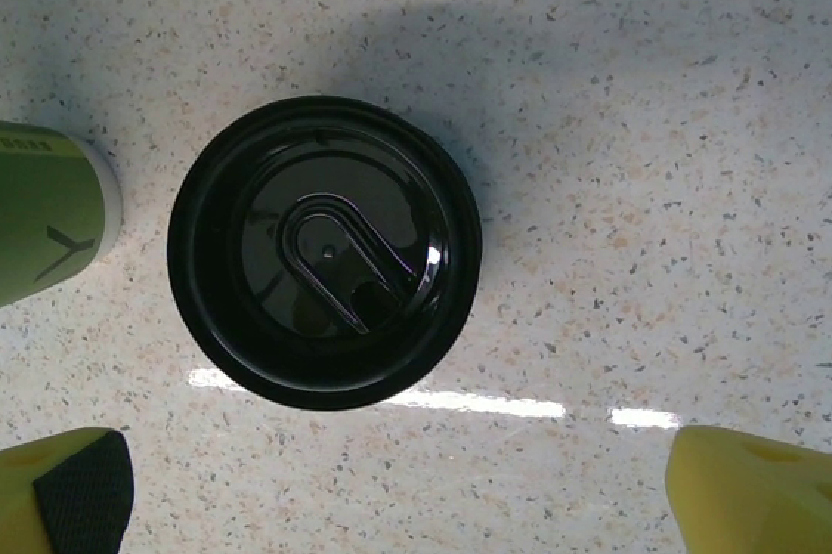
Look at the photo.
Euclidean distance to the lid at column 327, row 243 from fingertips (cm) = 10
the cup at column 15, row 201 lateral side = left
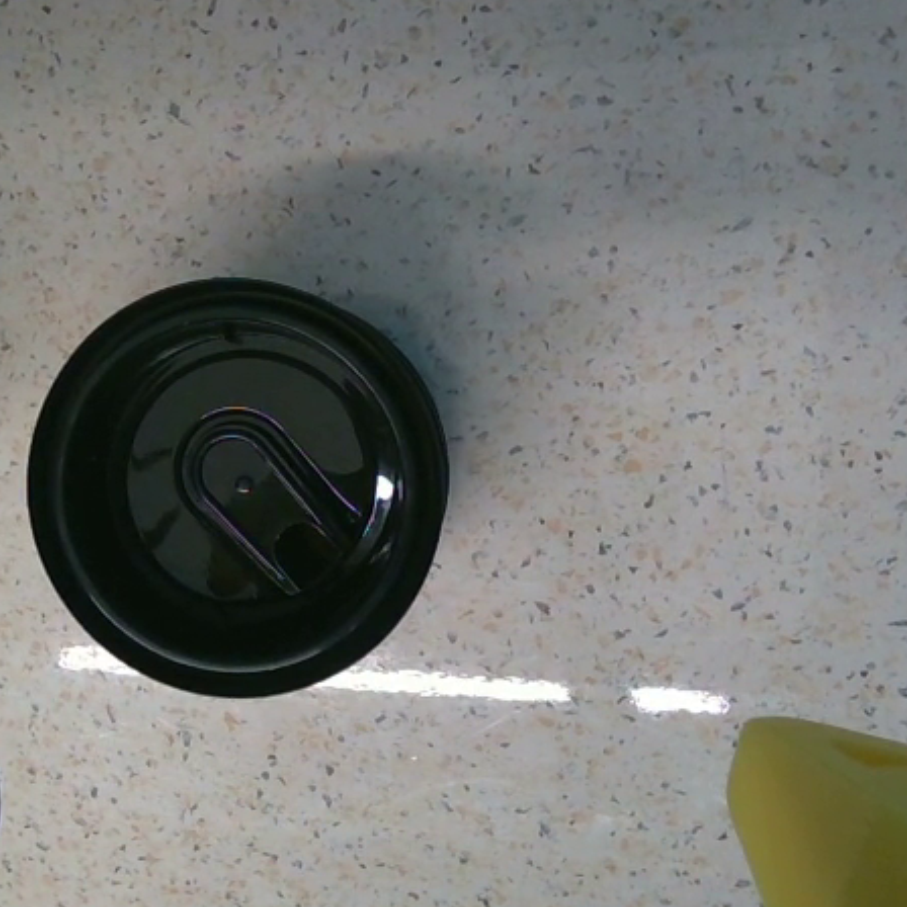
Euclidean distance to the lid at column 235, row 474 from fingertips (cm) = 10
